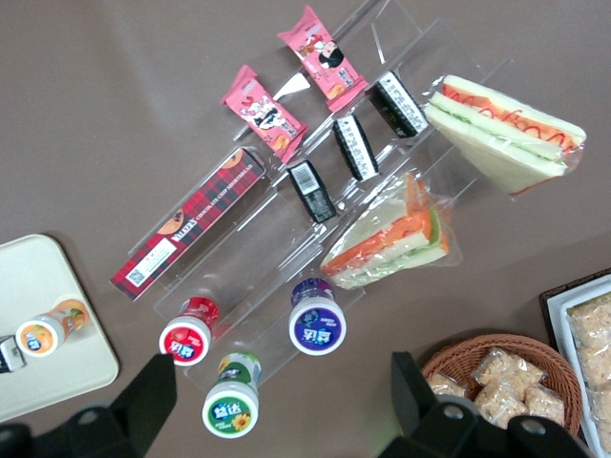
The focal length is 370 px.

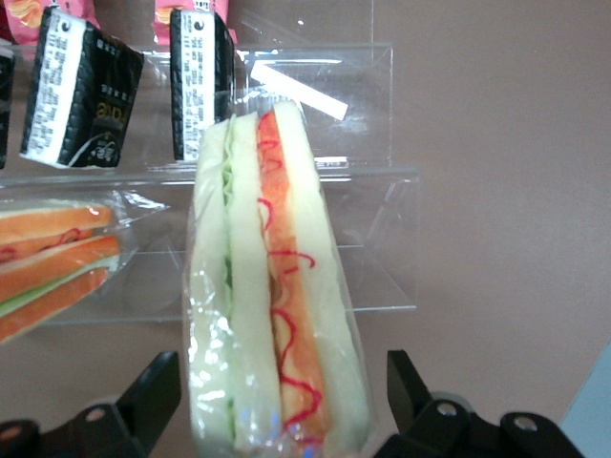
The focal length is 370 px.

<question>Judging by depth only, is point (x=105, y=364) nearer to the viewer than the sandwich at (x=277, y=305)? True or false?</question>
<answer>false</answer>
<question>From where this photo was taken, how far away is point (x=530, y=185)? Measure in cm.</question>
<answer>34.6</answer>
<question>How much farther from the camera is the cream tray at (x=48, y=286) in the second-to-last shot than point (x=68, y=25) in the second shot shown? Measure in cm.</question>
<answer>38.9</answer>
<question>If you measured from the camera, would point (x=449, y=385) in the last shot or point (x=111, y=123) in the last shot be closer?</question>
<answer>point (x=111, y=123) in the last shot</answer>
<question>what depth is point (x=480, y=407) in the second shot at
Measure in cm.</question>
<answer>38.1</answer>
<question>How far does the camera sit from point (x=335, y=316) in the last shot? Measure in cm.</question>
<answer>11.5</answer>
